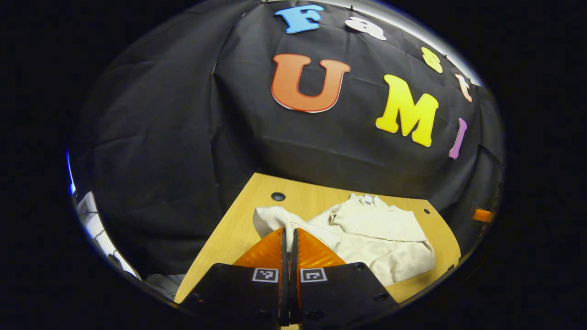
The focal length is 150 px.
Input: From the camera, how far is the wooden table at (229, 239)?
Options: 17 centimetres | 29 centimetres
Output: 29 centimetres
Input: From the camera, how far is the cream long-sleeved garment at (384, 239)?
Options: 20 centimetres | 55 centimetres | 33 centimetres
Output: 33 centimetres
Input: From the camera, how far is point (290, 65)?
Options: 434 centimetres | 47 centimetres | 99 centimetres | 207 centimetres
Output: 47 centimetres
